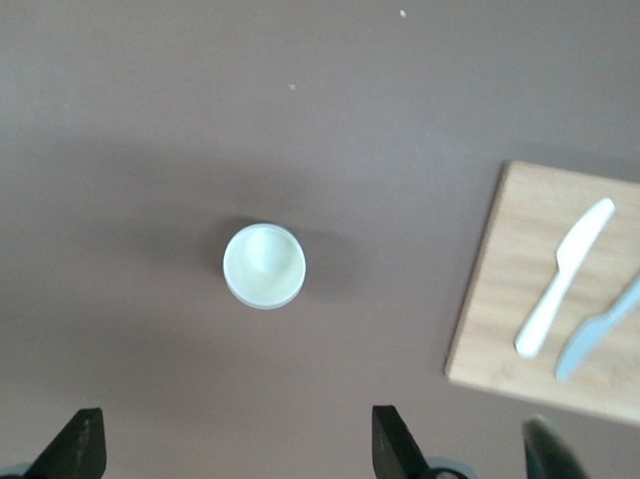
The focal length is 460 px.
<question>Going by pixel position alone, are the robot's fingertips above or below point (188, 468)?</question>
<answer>above</answer>
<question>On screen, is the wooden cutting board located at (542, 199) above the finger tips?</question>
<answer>yes</answer>
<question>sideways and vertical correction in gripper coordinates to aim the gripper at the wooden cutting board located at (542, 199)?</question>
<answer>right: 11.2 inches and up: 2.9 inches</answer>
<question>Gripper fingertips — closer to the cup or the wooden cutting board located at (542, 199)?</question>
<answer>cup</answer>
